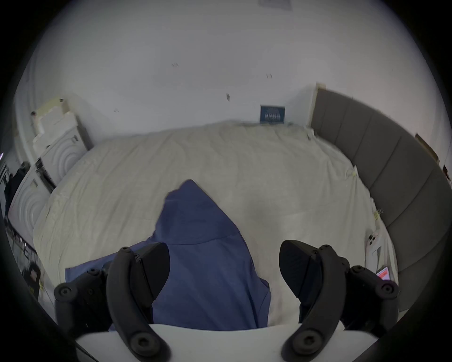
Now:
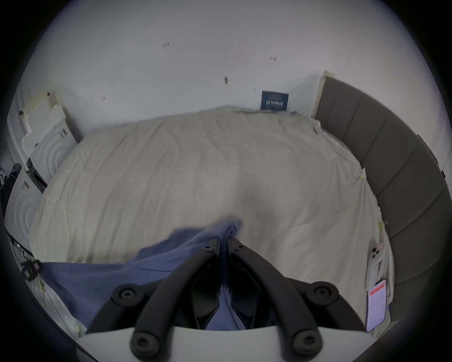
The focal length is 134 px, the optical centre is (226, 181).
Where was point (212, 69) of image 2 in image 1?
[215, 86]
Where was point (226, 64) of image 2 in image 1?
[227, 82]
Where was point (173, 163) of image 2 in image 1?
[181, 167]
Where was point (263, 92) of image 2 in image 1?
[262, 106]
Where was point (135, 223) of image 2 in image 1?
[145, 214]
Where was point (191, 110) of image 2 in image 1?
[196, 124]
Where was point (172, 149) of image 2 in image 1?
[180, 156]
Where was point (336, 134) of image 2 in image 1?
[329, 139]
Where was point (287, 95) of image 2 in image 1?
[283, 108]
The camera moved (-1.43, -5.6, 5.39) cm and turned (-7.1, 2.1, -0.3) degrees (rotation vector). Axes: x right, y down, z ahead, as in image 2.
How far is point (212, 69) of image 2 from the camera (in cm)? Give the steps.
Same point in image 1: (215, 86)
Lens distortion: too large to triangulate
Depth: about 59.1 cm
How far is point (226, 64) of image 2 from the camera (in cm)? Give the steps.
Same point in image 1: (227, 82)
Lens distortion: too large to triangulate
Depth: about 57.0 cm
